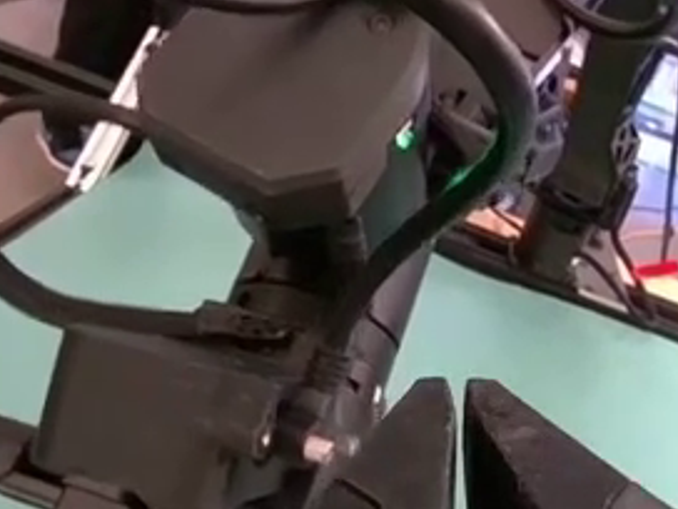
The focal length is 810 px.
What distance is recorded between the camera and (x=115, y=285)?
52.6 cm

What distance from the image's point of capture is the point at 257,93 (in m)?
0.184

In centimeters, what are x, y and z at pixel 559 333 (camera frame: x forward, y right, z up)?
(65.5, 18.2, -6.4)

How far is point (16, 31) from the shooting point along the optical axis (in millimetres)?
3072

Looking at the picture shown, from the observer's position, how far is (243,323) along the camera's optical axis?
0.200 metres

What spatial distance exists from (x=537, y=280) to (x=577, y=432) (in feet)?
0.667

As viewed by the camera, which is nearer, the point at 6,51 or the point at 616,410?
the point at 616,410

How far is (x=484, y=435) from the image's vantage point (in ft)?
0.285

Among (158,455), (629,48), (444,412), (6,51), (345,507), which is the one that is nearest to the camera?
(345,507)

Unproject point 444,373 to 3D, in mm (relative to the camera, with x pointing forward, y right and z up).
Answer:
(550, 73, -81)

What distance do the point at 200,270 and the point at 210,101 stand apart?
395 mm

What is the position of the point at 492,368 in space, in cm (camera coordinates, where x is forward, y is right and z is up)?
(57.6, 11.1, -8.1)

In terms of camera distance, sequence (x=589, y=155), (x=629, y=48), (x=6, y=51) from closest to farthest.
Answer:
(x=629, y=48) → (x=589, y=155) → (x=6, y=51)

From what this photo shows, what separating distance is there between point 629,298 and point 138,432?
0.622 meters

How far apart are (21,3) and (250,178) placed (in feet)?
11.655

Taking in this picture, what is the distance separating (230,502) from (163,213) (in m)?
0.475

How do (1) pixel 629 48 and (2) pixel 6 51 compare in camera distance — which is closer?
(1) pixel 629 48

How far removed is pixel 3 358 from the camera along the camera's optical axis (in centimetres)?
43.7

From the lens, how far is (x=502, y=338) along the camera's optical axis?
617 mm

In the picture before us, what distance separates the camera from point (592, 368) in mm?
619

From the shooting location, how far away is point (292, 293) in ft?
0.665

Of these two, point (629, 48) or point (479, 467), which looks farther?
point (629, 48)

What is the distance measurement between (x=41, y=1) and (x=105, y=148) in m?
3.159
